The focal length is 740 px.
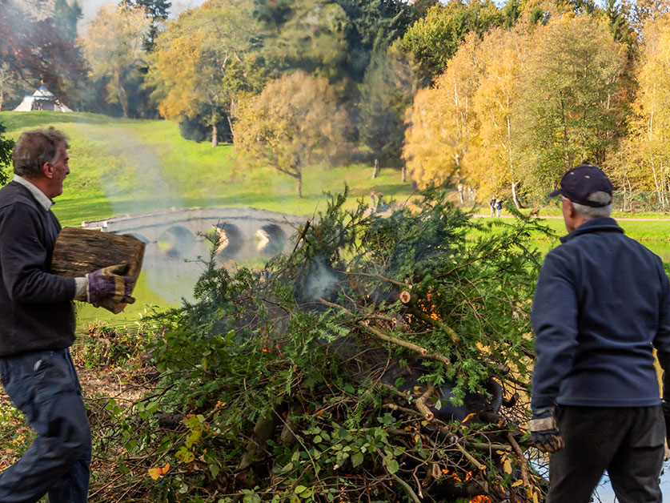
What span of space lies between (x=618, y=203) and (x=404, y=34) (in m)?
41.0

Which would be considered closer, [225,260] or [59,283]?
[59,283]

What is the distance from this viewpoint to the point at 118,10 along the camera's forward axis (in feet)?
21.2

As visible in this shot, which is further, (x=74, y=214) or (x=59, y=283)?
(x=74, y=214)

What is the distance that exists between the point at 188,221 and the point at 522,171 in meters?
34.8

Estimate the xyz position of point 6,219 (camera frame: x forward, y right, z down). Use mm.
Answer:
(3147, -1417, -136)

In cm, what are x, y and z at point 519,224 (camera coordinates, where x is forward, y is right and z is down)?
(473, 117, -17)

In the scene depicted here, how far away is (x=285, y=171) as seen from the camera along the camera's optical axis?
22.6 ft

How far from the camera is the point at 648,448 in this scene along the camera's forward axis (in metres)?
3.01

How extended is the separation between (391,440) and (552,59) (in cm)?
4060

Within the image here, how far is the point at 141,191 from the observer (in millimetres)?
6793

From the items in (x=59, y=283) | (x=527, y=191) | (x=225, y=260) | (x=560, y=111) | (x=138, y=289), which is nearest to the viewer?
(x=59, y=283)

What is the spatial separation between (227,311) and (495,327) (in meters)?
1.68

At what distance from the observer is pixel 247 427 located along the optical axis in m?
4.33

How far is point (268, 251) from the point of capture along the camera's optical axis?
650 centimetres

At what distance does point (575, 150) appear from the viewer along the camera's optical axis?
1685 inches

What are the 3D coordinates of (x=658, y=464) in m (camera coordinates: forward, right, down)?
(3.04, 1.31, 0.86)

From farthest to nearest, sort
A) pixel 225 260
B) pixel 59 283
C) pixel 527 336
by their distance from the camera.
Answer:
pixel 225 260 → pixel 527 336 → pixel 59 283

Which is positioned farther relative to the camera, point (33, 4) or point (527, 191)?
point (527, 191)

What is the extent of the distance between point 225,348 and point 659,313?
2.36 meters

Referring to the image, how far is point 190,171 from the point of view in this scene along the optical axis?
679cm

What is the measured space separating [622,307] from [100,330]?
832 centimetres

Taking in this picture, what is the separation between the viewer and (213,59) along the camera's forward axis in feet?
21.8
